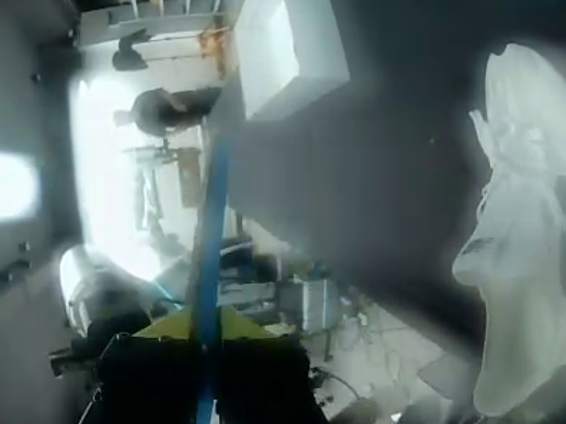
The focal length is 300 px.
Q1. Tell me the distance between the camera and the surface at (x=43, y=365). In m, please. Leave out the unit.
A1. 2.66

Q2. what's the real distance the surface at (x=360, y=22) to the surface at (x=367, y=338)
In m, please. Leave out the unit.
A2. 1.90

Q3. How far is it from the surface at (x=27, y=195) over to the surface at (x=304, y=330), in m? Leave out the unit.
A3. 3.85

